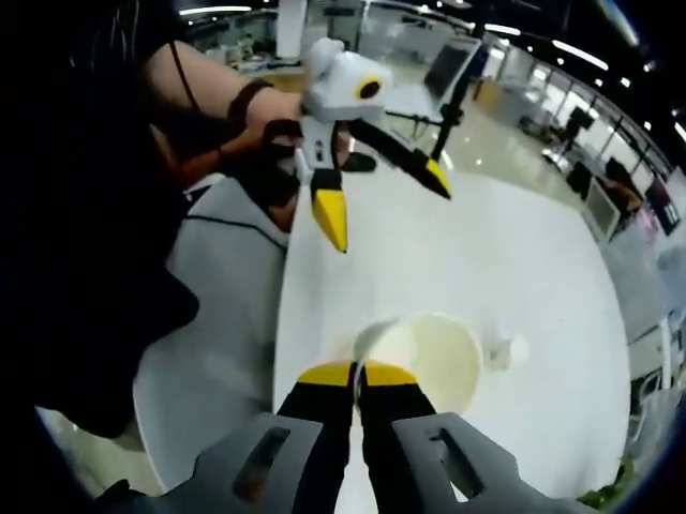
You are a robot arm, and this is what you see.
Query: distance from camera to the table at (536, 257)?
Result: 18.0 in
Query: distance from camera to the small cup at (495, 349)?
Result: 11.0 in
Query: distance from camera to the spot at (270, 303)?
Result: 13.6 in
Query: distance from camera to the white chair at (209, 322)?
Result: 9.2 in
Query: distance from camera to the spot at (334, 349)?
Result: 12.1 in
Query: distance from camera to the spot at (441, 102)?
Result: 16.3 in
